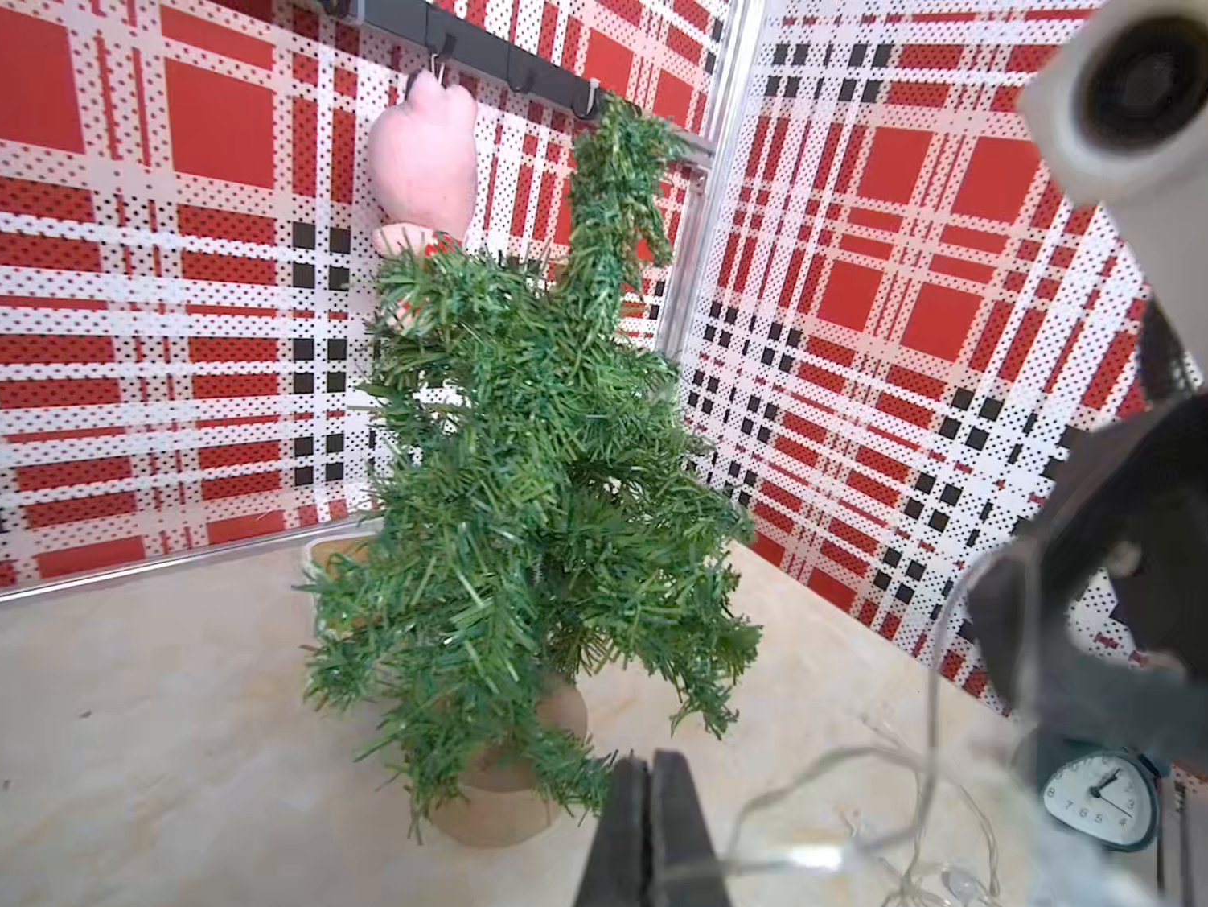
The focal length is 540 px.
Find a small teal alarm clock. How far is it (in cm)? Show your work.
Pixel: (1095, 799)
Edges: (1086, 835), (1104, 748)
Size in the image = √((1104 − 1086)² + (835 − 748)²) = 89 px
Real size ≈ 7.1 cm
Distance from the camera = focal length × real size / size in the image = 540 × 7.1 / 89 = 43.1 cm
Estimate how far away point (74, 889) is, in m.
0.276
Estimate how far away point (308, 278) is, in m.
0.515
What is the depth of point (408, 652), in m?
0.275
